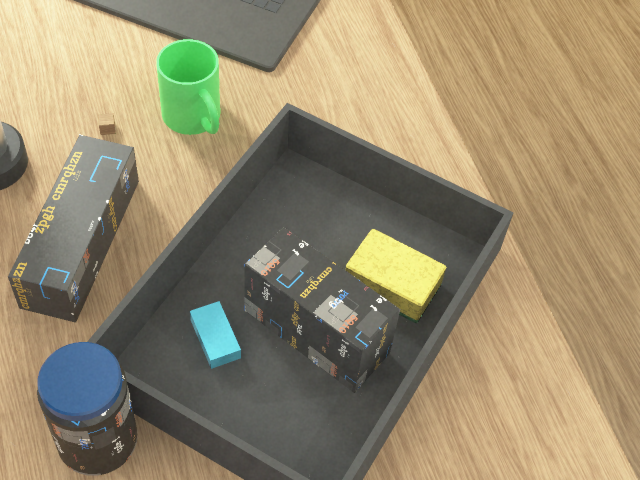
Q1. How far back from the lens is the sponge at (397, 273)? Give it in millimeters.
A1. approx. 1146 mm

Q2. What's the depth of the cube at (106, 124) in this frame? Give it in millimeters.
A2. approx. 1275 mm

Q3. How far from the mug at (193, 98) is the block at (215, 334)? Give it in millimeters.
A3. approx. 305 mm

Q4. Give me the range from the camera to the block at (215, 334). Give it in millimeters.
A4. approx. 1113 mm

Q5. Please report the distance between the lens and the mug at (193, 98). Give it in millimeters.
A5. approx. 1244 mm

